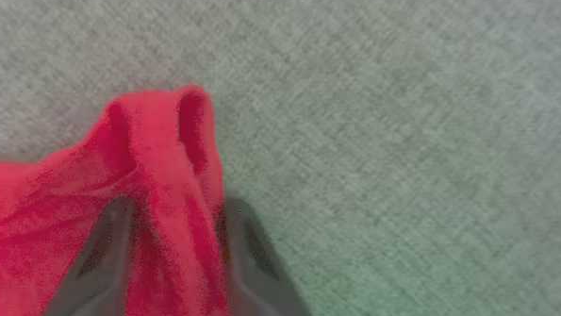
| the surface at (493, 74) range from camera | 10.2 centimeters |
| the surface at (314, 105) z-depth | 9.3 centimeters |
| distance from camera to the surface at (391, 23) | 9.7 centimeters |
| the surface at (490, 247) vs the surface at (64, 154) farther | The surface at (490, 247) |
